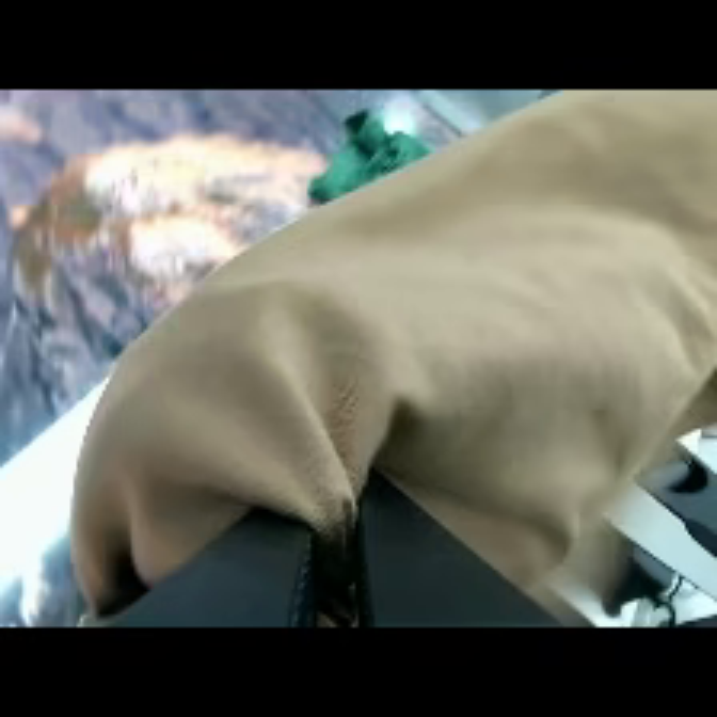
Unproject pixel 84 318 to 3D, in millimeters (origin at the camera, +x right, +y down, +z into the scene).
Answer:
(-220, -47, 680)

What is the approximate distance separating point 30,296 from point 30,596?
25.9cm

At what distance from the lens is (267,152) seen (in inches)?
34.64

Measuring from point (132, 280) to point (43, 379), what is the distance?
138 millimetres

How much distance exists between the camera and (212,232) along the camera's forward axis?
79.9 cm

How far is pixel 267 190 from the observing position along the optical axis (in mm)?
861

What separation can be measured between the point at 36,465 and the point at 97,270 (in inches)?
7.87

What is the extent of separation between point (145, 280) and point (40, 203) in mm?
119

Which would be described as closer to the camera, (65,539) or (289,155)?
(65,539)

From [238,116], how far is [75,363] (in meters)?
0.39

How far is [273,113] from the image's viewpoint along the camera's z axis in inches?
36.14

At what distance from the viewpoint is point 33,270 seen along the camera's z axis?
2.234 feet

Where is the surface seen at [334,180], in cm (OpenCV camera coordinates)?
(0.0, -22.1, 89.1)

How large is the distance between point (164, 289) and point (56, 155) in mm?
175

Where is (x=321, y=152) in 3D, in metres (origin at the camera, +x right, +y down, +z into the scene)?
(-0.015, -0.262, 0.916)

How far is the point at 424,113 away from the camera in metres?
1.04

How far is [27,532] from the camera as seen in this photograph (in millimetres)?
577

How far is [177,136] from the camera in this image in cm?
83.8

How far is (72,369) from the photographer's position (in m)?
0.65

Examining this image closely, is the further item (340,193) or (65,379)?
(340,193)
